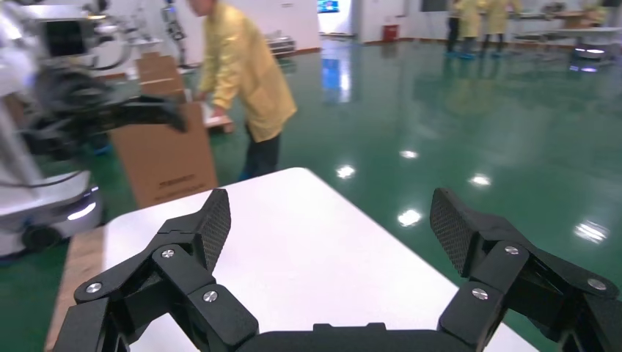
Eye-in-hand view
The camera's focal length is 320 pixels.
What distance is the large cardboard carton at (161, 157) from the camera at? 55.8 inches.
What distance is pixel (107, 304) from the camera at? 3.2 inches.
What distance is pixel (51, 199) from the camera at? 68.0 inches.
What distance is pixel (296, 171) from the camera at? 37.0 inches.
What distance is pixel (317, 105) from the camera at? 144.9 inches.
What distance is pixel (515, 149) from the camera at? 95.7 inches.
